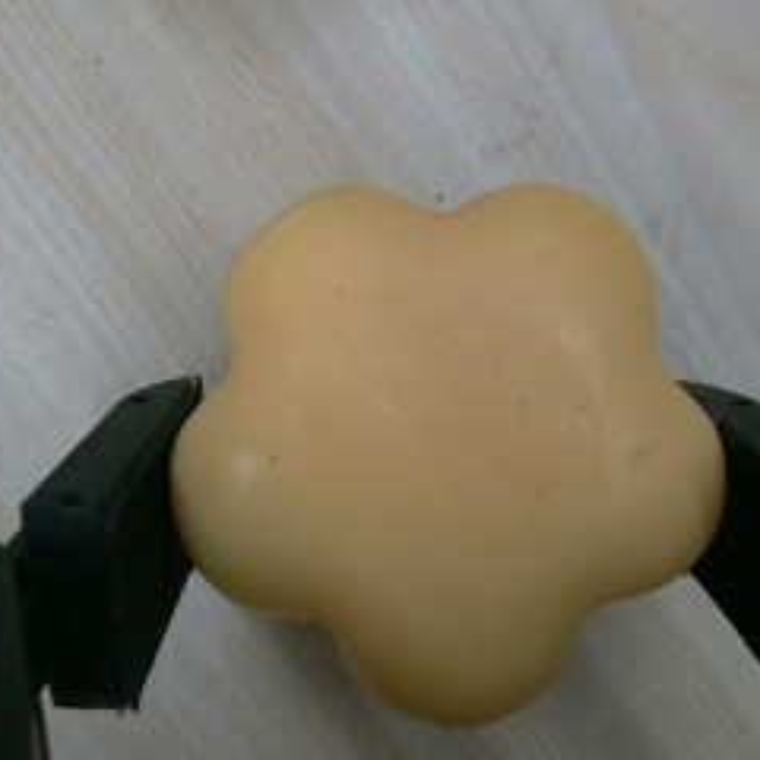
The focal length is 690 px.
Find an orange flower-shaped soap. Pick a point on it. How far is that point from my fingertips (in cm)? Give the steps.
Where the fingertips would meet: pixel (423, 419), depth ≈ 11.2 cm
Orange flower-shaped soap: pixel (451, 463), depth ≈ 6.9 cm
Ahead = object depth - fingertip depth = 6.9 - 11.2 = -4.3 cm
Right of the fingertips ≈ -0.1 cm
Down from the fingertips ≈ 0.2 cm
Distance = sqrt(ahead^2 + right^2 + down^2) = sqrt((-4.3)^2 + (-0.1)^2 + 0.2^2) = 4.3 cm
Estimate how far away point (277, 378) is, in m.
0.071
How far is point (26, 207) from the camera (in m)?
0.113
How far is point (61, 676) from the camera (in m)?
0.068
